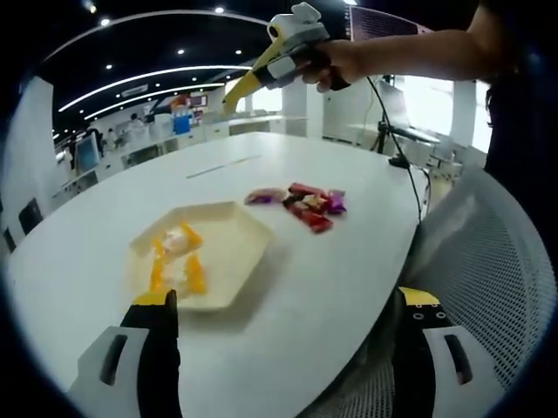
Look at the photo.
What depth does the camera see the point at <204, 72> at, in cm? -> 434.8 cm
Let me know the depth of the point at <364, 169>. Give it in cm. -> 56.1 cm
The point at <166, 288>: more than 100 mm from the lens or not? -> yes
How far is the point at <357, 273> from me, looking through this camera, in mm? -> 211 mm
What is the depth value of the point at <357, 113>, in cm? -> 394.5 cm
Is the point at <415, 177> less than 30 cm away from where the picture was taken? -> no
